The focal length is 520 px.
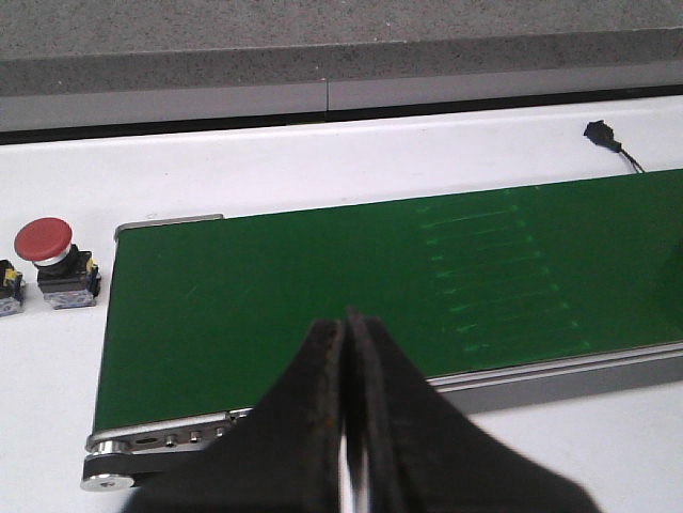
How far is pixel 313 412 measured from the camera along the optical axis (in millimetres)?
79

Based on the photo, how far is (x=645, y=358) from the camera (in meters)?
0.34

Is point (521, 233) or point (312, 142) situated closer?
point (521, 233)

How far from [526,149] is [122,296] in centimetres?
41.9

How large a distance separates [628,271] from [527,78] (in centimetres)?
28.3

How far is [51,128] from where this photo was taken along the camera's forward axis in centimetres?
54.8

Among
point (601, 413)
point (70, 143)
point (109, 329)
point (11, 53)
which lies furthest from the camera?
point (70, 143)

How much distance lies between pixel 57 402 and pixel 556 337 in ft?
1.14

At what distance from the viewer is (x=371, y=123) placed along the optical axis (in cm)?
57.9

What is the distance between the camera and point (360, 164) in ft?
1.76

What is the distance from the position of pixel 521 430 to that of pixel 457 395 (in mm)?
65

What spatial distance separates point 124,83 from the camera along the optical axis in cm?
50.9

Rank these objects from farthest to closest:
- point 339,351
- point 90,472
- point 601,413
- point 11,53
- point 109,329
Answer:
point 11,53 → point 601,413 → point 109,329 → point 90,472 → point 339,351

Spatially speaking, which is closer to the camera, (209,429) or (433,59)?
(209,429)

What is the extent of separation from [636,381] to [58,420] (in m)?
0.41

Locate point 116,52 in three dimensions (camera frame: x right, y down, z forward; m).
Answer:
(-0.206, -0.164, 0.482)

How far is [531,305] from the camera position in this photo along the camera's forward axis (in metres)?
0.36

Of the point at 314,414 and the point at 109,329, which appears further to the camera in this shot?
the point at 109,329

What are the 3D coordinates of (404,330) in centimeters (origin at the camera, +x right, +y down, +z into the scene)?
(4.1, 6.4, 34.3)

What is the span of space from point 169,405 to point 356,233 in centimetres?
17.3

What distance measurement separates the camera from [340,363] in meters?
0.10

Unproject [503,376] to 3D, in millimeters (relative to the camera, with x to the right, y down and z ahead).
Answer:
(102, 91, 333)

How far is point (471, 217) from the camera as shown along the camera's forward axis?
40.5 cm
